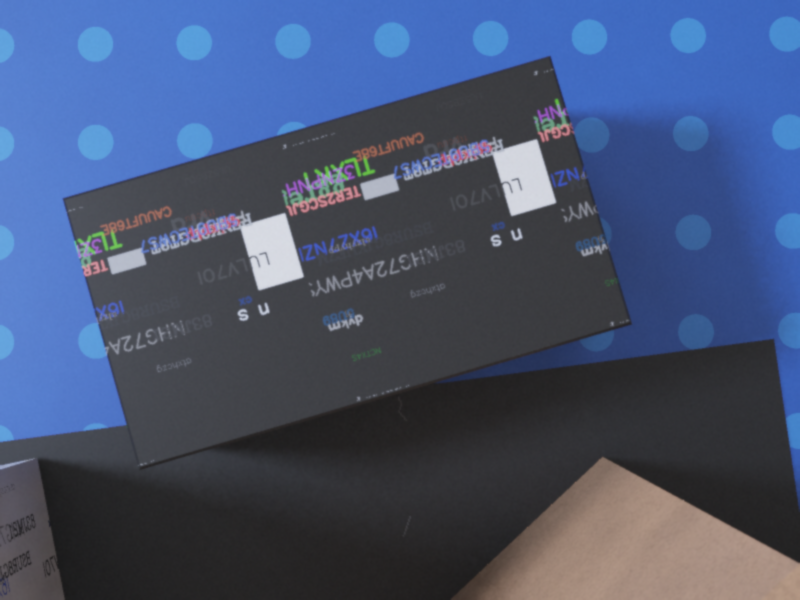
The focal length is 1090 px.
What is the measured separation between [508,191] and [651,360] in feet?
0.313

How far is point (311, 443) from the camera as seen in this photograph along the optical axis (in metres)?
0.344

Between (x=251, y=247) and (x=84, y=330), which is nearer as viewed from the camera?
(x=251, y=247)

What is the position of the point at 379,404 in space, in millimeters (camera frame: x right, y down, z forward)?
(-6, 33, 345)

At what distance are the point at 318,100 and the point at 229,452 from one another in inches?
4.55

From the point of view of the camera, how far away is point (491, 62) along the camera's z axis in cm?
35.0

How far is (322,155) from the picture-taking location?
0.281 meters

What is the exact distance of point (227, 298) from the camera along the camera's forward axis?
0.280 metres

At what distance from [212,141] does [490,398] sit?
0.121 metres

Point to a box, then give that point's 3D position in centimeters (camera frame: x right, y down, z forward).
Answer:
(345, 262), at (-1.4, -1.0, 28.0)

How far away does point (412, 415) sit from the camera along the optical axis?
34.5cm

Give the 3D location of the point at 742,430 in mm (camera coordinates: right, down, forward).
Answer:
(108, 41, 345)

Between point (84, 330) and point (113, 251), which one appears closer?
point (113, 251)

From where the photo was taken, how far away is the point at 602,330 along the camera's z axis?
0.916 ft

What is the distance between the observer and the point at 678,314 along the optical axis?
0.347m

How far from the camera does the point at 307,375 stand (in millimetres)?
279

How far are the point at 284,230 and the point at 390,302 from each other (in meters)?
0.033
